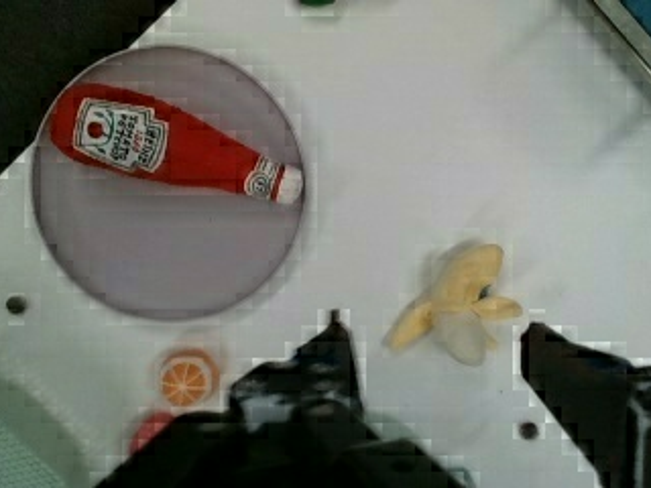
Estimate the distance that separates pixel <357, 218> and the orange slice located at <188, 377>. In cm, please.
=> 22
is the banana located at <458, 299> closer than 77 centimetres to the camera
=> yes
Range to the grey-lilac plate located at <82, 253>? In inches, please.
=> 23
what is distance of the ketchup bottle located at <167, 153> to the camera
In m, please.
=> 0.54
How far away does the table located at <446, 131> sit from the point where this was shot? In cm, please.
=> 60
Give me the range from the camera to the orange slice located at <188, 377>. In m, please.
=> 0.59
